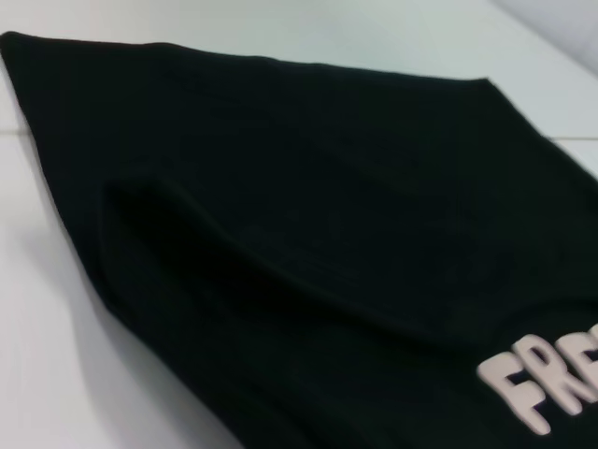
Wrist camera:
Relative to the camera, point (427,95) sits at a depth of 0.60 metres.
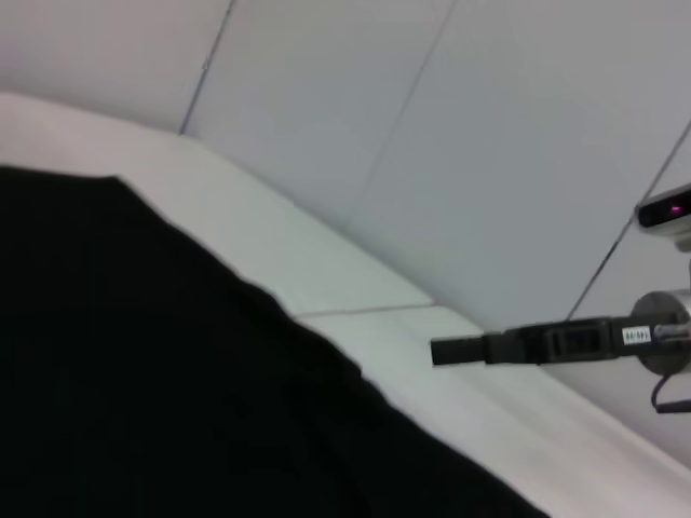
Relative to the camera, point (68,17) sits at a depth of 0.95 metres.
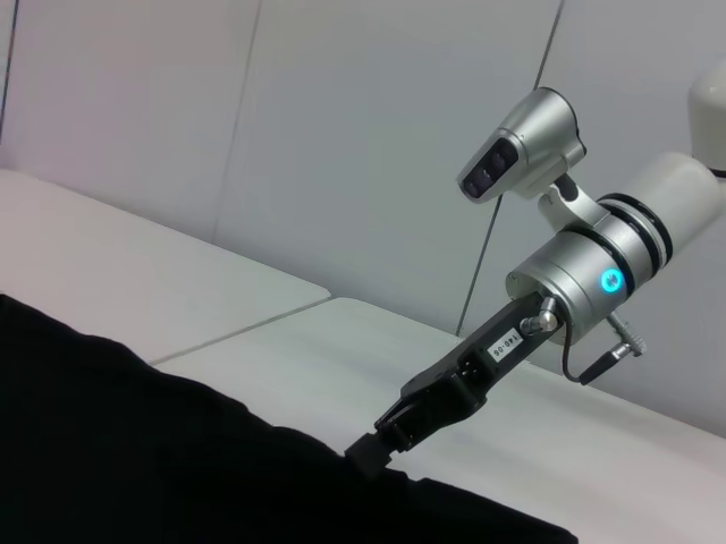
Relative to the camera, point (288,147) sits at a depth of 0.94 metres.
